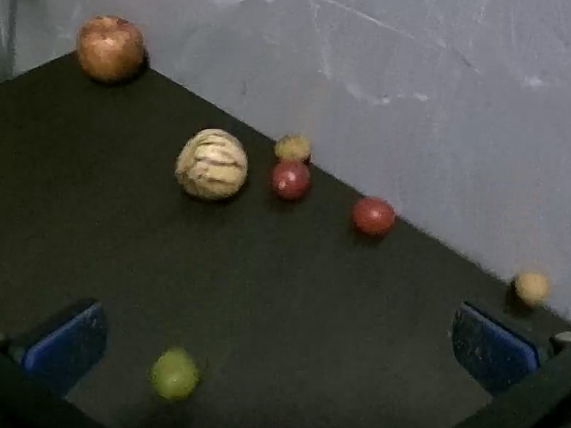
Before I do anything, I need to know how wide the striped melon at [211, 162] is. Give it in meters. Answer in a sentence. The real width of the striped melon at [211, 162] is roughly 0.051m.
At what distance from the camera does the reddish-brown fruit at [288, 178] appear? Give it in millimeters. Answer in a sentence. The reddish-brown fruit at [288, 178] sits 409mm from the camera.
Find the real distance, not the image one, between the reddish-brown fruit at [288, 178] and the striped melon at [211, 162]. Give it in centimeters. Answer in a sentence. In the real scene, the reddish-brown fruit at [288, 178] and the striped melon at [211, 162] are separated by 6.3cm, point to point.
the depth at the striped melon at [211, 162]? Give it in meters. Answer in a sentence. In this image, the depth of the striped melon at [211, 162] is roughly 0.380m.
